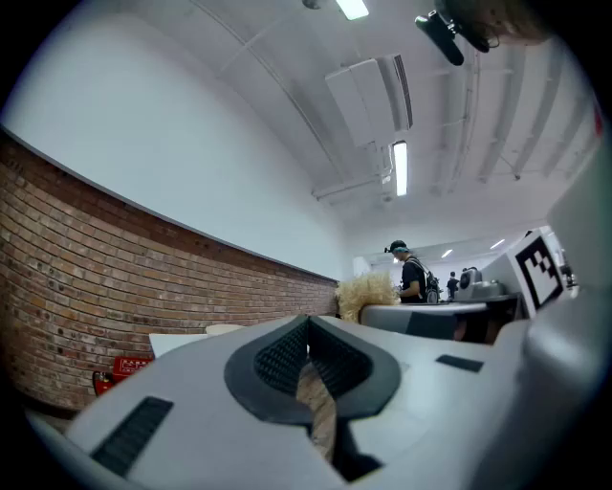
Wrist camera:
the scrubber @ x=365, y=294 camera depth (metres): 0.1
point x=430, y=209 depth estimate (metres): 3.0
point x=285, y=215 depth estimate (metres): 1.8
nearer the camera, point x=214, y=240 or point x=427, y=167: point x=214, y=240
